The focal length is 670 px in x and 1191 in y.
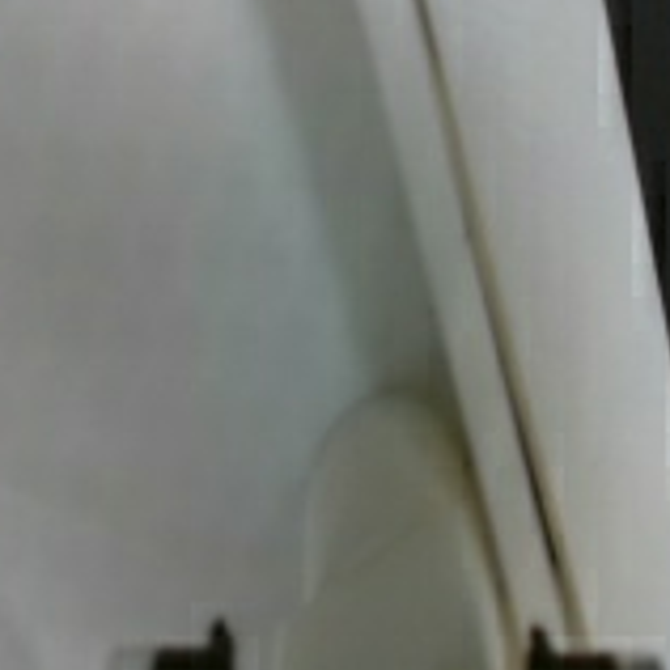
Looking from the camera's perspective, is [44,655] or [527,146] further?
[44,655]

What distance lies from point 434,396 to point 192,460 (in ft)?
0.152

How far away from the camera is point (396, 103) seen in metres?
0.090

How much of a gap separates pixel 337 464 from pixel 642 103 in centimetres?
6.5

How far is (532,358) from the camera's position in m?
0.100

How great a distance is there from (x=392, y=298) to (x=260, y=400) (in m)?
0.027

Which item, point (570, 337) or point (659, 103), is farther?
point (659, 103)

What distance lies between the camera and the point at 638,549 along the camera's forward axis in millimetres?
109

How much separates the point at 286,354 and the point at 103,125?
0.127 feet

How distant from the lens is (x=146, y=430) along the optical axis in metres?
0.125

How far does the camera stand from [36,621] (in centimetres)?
13.2

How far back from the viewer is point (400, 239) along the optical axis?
0.394 ft

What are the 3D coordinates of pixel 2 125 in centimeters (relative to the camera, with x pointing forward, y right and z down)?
(11.1, -5.5, -2.0)

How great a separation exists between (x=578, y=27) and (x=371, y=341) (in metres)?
0.049

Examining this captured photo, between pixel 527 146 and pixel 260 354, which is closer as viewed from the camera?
pixel 527 146

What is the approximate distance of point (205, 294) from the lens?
12.0 centimetres

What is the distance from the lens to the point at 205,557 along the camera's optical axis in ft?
0.432

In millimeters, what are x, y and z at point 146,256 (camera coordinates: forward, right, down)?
(118, -33, -8)

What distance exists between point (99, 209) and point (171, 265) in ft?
0.043

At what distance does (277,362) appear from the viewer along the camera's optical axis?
0.406ft

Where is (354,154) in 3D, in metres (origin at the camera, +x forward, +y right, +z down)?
(0.116, 0.003, -0.018)
